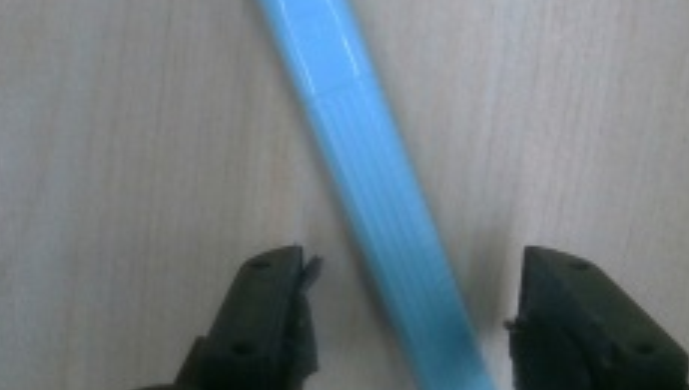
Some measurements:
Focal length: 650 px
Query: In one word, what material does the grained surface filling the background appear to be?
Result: Wood
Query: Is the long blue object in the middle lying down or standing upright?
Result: The long blue object is lying down.
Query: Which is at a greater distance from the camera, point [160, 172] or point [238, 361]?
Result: point [160, 172]
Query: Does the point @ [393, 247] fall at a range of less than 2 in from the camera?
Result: no
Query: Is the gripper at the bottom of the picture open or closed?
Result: It is open
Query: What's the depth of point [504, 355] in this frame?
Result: about 4.7 in
